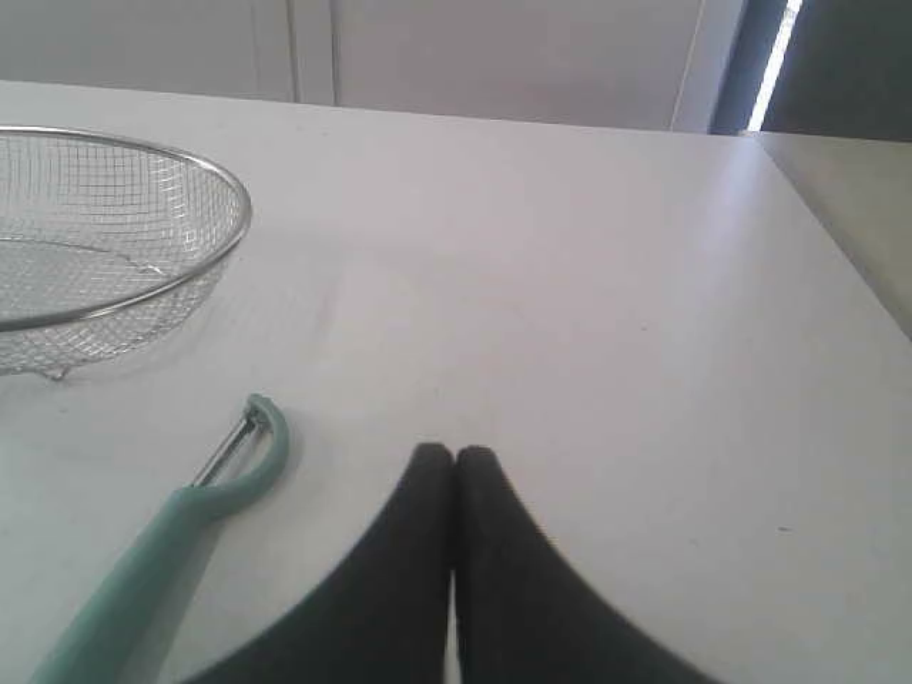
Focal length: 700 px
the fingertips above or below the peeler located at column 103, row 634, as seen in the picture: above
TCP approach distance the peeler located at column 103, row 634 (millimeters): 86
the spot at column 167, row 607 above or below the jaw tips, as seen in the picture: below
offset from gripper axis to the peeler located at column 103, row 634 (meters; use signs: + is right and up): -0.117, -0.115
